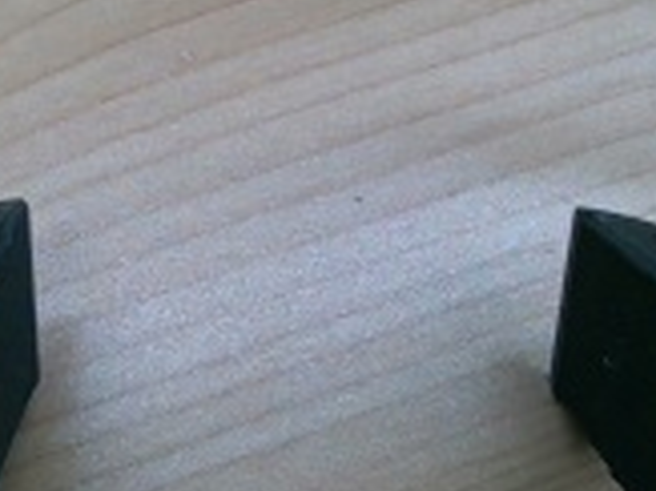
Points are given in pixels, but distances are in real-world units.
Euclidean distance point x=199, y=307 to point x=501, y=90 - 57 mm.
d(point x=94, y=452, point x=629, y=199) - 81 mm.
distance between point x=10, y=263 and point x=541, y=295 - 71 mm.
